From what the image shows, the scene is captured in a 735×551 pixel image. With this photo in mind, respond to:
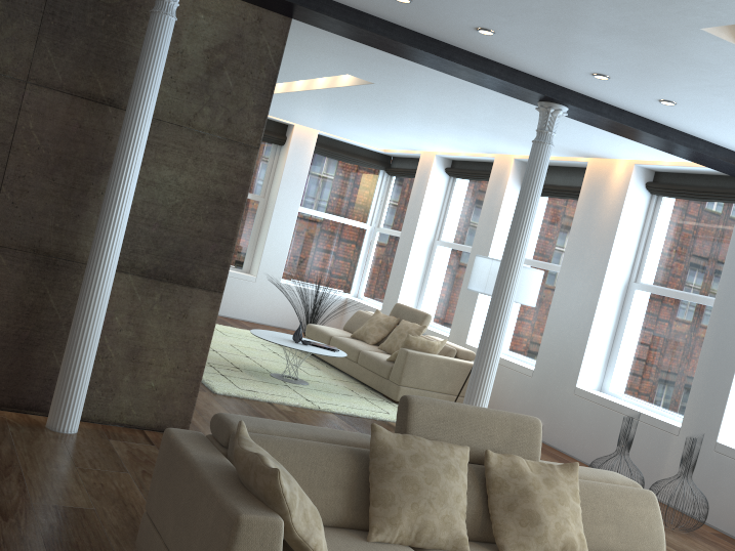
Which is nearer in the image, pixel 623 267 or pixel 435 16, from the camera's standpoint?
pixel 435 16

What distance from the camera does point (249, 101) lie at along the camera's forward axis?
5.98 meters

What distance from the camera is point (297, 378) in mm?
9266

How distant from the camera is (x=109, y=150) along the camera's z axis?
5616 mm

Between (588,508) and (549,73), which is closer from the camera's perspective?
(588,508)

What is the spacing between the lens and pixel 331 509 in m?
3.77

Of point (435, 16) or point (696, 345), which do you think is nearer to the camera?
point (435, 16)

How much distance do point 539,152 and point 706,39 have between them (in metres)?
2.12

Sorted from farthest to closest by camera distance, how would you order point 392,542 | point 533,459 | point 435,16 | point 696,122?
point 696,122
point 435,16
point 533,459
point 392,542

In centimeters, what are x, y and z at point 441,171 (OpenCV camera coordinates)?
(103, -146, 1280)

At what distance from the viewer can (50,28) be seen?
17.6 ft

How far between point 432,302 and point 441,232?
1.01 meters

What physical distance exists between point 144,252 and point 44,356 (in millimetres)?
902

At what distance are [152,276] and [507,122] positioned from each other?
13.6 ft

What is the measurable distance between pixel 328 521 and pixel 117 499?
137cm

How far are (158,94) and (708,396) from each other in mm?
5263

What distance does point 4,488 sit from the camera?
4.30 metres

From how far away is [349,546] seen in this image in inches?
142

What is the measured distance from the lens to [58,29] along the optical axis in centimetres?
538

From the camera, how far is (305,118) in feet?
40.0

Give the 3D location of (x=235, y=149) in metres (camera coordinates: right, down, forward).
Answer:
(-0.88, -0.84, 5.99)

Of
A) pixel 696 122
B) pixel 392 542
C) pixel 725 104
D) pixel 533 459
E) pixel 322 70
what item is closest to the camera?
pixel 392 542

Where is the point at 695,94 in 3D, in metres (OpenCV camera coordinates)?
(2.08, -1.15, 5.88)
